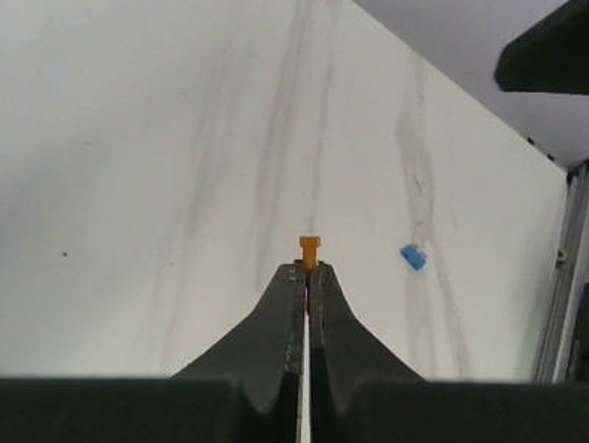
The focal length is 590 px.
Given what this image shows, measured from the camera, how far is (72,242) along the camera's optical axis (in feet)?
1.09

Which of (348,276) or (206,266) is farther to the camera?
(348,276)

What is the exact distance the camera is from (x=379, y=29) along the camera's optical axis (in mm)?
600

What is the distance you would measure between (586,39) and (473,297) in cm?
29.6

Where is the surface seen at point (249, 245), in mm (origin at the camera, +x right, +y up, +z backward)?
(-29, -15, -385)

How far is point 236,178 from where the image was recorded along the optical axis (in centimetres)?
41.1

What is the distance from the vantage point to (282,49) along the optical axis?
509 mm

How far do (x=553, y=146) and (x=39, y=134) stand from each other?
0.54m

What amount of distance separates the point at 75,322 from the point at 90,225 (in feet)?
0.20

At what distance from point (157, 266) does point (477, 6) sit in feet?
1.48

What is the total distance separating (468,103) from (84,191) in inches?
16.06

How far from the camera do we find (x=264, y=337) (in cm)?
9.6

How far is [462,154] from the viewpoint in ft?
1.79

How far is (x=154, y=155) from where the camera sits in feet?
1.28

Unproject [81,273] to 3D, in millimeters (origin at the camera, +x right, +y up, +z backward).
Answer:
(-118, -29, -325)

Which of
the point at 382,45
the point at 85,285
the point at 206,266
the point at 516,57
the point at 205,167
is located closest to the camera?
the point at 516,57

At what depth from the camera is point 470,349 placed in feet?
1.39

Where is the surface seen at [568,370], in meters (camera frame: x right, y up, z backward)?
(0.212, -0.115, -0.448)

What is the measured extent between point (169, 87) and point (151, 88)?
0.01 metres

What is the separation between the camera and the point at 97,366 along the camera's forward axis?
0.30m

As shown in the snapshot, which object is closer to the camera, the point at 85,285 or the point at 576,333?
the point at 85,285

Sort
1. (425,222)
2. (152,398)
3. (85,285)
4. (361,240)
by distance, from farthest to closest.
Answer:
1. (425,222)
2. (361,240)
3. (85,285)
4. (152,398)

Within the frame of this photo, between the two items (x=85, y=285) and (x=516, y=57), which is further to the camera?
(x=85, y=285)
